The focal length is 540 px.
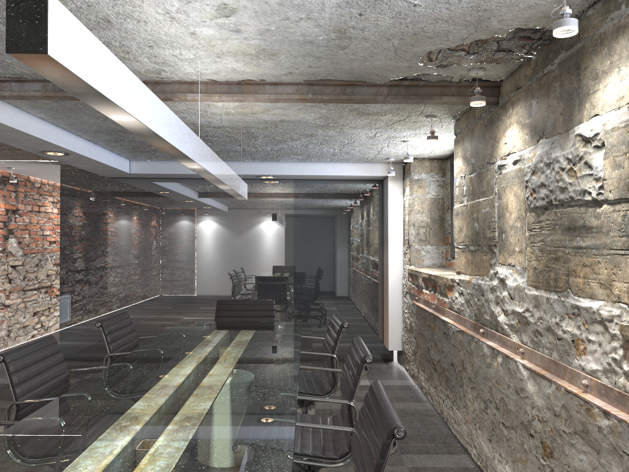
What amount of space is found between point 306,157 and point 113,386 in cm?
355

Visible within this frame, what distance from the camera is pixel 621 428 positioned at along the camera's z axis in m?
1.72

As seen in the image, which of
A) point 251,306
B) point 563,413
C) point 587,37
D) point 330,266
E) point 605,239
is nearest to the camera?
point 605,239

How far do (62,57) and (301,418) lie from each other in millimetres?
2110

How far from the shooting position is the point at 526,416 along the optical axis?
249 cm

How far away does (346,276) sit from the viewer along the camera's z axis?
19.9 ft

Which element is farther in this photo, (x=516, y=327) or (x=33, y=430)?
(x=516, y=327)

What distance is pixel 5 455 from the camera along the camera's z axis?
1503mm

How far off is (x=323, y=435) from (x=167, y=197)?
417 cm

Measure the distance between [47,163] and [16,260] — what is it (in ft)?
3.83

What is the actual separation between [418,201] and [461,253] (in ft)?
6.10

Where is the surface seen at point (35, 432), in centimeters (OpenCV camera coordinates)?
(-86, 61, 168)

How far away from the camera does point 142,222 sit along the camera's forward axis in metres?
6.06

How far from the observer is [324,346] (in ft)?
11.8

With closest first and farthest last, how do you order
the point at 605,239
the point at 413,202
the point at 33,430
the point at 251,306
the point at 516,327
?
the point at 33,430 < the point at 605,239 < the point at 516,327 < the point at 251,306 < the point at 413,202

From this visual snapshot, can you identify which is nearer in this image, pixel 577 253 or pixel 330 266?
pixel 577 253

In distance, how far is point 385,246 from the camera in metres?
5.89

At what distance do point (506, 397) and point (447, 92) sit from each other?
1.61 meters

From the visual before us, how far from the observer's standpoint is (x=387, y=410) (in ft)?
5.01

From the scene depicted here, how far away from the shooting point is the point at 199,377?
2386mm

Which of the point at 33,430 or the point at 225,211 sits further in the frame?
the point at 225,211

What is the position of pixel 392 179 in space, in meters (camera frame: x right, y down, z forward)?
(0.81, -0.59, 5.69)

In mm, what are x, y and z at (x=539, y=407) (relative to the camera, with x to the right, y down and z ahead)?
(984, 748, 2380)
